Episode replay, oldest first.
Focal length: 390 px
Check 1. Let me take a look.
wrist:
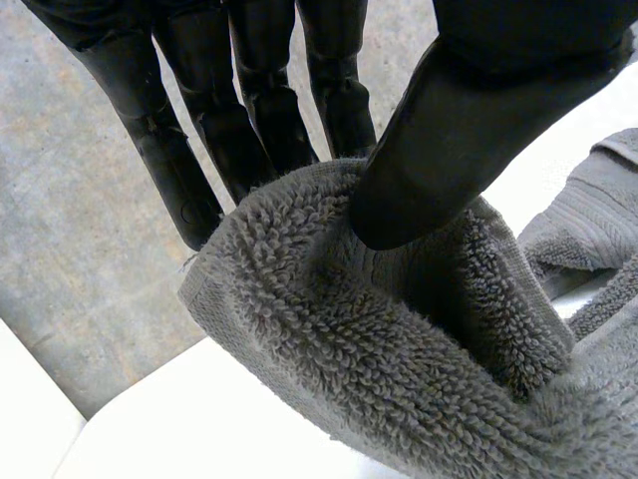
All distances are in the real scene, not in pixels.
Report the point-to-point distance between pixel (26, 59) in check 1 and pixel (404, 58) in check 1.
around 590 millimeters
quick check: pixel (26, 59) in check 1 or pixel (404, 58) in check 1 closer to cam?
pixel (26, 59) in check 1
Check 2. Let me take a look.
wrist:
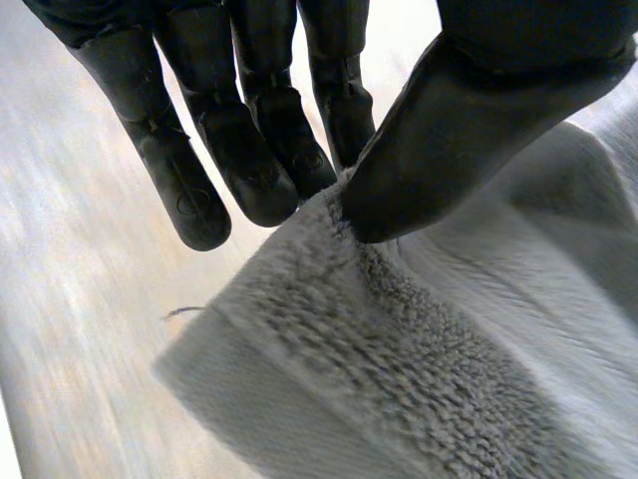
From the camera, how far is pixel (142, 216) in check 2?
around 539 millimeters
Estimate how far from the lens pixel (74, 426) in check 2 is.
around 467 millimeters
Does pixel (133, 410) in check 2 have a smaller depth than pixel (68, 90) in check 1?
yes
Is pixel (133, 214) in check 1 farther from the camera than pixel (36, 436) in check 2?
yes
